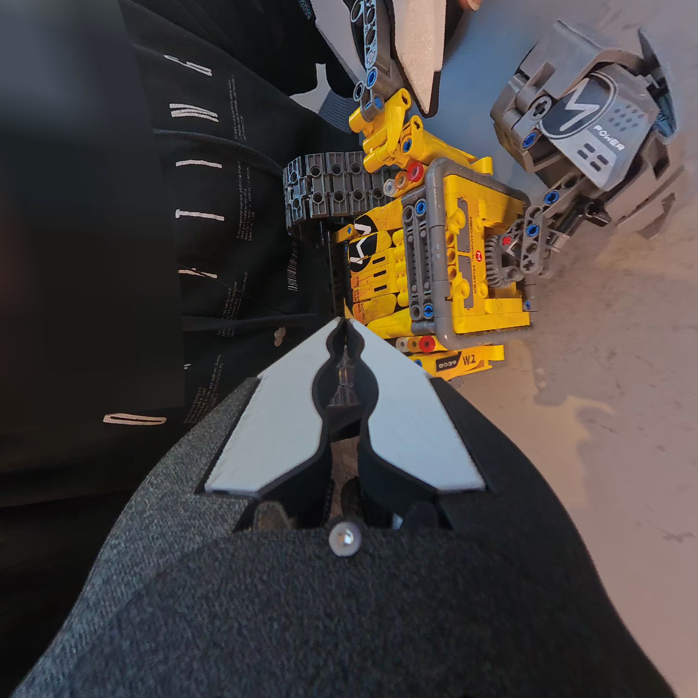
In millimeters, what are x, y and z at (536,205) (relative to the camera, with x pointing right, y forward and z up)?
(86, 135, 66)

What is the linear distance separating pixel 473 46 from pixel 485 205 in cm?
15.5

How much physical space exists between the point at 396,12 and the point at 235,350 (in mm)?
214

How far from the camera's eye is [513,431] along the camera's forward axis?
21.1 centimetres

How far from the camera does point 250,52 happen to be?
27.7cm

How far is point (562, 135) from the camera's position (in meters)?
0.102

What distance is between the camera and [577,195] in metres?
0.127

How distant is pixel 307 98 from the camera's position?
0.466m

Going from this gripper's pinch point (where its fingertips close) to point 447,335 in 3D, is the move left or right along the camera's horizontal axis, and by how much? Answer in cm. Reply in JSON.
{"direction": "right", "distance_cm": 4.4}

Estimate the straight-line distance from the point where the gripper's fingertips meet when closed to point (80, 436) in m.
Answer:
0.190

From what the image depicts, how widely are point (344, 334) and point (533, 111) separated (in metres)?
0.111

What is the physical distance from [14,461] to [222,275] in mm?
169

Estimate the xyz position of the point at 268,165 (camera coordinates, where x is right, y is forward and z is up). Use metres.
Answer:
(-0.067, 0.243, 0.152)

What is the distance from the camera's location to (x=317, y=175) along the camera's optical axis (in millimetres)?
175

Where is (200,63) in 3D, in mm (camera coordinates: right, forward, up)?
(-122, 241, 235)

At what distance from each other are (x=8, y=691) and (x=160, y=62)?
0.423 meters

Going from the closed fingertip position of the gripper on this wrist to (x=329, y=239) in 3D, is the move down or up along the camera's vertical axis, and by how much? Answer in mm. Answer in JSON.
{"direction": "up", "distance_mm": 56}

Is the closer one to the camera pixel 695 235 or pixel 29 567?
pixel 695 235

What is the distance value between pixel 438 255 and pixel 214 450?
0.114m

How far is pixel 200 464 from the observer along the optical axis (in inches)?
2.68

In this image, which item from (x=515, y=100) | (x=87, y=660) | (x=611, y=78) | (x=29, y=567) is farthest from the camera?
(x=29, y=567)

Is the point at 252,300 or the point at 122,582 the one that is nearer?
the point at 122,582

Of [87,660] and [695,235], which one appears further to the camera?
[695,235]

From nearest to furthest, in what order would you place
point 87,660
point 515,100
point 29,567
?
point 87,660 < point 515,100 < point 29,567

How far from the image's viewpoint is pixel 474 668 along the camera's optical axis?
0.126ft

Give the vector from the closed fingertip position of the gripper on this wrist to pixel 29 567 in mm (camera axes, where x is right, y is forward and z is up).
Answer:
(-204, 35, -154)

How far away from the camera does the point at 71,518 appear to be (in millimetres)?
200
